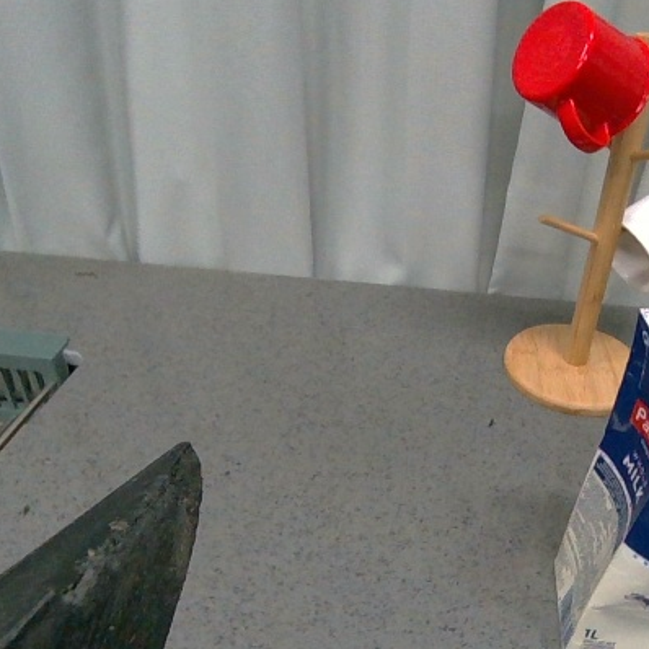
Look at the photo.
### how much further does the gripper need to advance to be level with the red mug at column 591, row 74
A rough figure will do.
Approx. 36 centimetres.

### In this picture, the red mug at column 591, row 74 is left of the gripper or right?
Right.

